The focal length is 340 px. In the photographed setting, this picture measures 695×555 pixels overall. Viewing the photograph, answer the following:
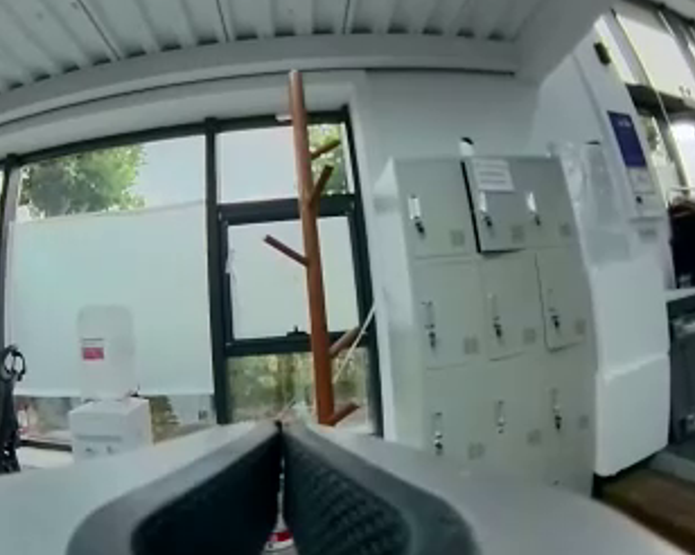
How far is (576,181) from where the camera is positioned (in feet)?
5.939

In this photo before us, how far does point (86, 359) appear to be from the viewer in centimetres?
129.2

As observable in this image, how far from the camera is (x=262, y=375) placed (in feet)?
6.756

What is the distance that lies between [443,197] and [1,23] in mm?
2654

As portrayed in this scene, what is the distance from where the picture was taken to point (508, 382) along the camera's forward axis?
1.435 metres

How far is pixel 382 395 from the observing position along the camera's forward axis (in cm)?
209.4

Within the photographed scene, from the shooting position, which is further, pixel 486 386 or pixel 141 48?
pixel 141 48

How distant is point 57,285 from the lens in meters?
1.820

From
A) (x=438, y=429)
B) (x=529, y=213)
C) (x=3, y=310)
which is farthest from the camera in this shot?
(x=3, y=310)

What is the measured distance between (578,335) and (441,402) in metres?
0.769

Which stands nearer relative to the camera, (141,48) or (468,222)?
(468,222)

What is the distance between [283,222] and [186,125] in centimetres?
102.4

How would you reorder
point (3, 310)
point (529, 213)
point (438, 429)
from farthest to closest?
point (3, 310) → point (529, 213) → point (438, 429)

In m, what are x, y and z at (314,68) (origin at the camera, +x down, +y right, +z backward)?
(-1.339, -0.175, -1.956)

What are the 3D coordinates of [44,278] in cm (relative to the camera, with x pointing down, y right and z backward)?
(4.2, -208.6, -180.5)

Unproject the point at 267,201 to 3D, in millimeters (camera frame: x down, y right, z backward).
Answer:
(-483, -504, -2092)

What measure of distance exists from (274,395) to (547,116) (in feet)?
9.139

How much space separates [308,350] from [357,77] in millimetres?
1776

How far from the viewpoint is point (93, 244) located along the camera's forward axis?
6.199 feet

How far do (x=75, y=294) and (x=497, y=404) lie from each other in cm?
252.3

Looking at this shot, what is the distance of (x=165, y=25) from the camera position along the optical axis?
1534 millimetres

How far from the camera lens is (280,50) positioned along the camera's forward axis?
1.836 metres

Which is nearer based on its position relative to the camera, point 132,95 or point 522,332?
point 522,332
